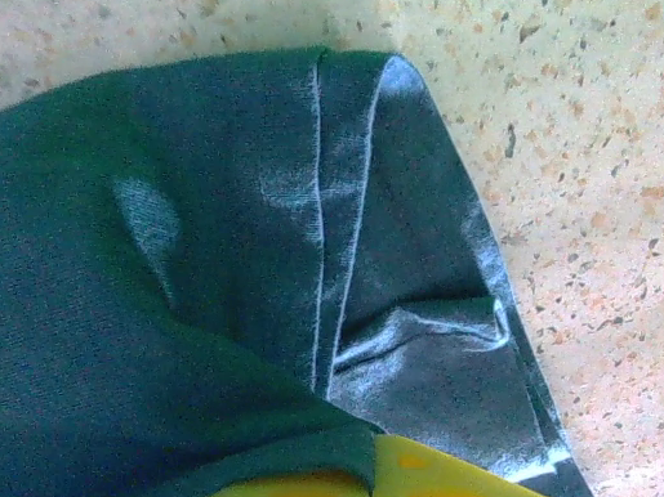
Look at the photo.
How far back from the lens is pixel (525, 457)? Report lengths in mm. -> 146
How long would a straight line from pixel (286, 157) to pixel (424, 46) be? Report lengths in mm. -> 39
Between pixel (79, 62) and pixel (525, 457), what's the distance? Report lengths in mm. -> 153
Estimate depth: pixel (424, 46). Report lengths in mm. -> 111
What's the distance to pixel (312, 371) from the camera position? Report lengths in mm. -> 122
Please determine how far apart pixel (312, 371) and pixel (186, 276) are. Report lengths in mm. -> 37
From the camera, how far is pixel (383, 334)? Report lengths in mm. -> 126
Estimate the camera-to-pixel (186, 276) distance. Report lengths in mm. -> 111
